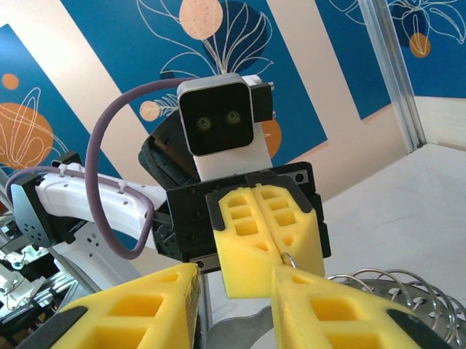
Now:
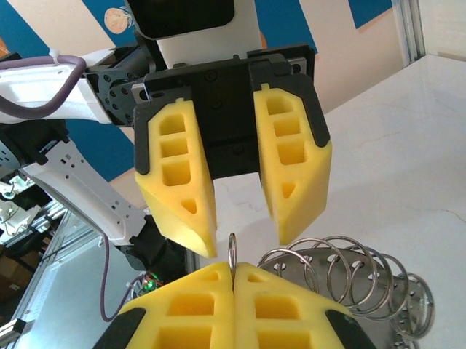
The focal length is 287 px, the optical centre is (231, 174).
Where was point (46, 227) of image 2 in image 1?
[48, 301]
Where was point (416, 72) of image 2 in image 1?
[420, 159]
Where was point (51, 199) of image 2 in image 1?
[58, 271]
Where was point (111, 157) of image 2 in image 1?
hidden
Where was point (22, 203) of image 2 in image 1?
[28, 273]
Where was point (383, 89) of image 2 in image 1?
[391, 173]
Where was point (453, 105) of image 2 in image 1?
[461, 191]
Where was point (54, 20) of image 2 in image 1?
[97, 110]
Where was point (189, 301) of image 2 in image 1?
on the gripper
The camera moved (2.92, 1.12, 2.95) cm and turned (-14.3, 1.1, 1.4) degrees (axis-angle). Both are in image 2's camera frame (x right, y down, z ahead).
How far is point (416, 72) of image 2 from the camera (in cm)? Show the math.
Match in image 1: (420, 159)
Lens distortion: small
Without the rotation = (420, 159) rotated by (14.3, -1.1, -1.4) degrees = (420, 80)
Disparity in y = 80 - 72 = 8 px, too small to triangulate
Depth by eye ≈ 68.1 cm
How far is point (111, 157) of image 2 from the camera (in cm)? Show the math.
Match in image 1: hidden, so can't triangulate
Depth by eye ≈ 77.3 cm
